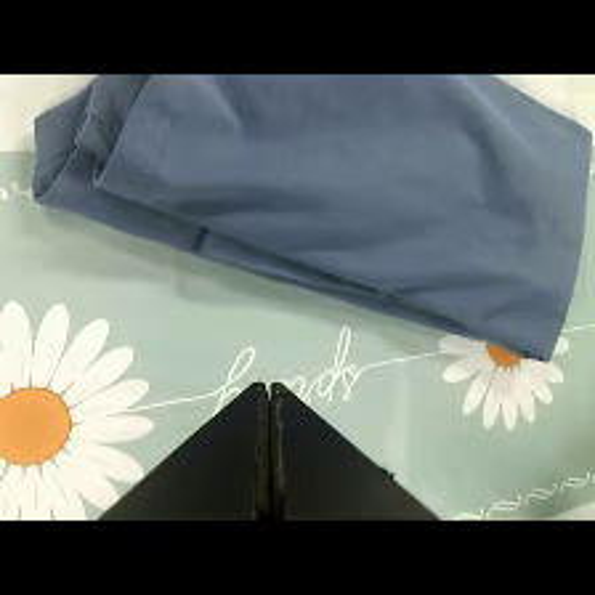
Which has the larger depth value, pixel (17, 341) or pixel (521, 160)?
Pixel (521, 160)
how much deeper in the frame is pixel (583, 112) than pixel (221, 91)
13.0 cm
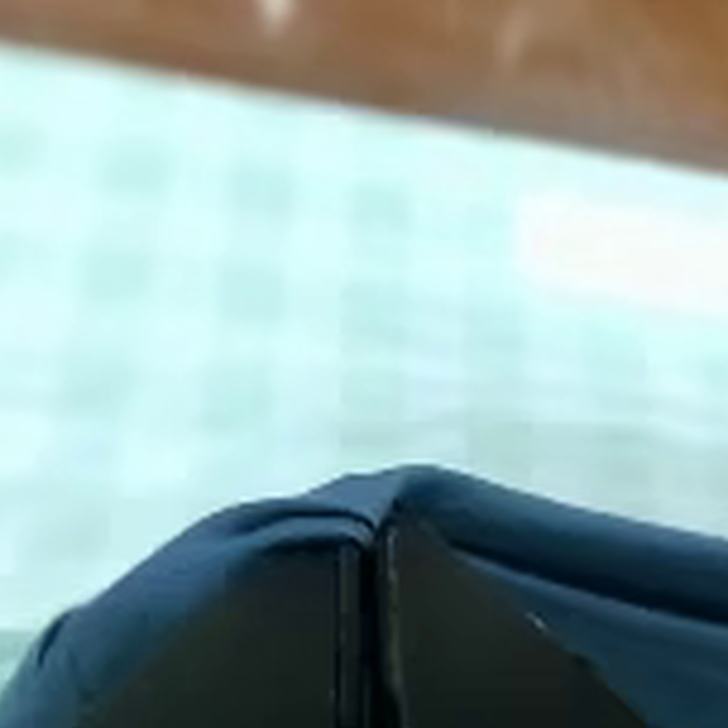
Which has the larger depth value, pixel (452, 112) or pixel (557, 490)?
Pixel (452, 112)
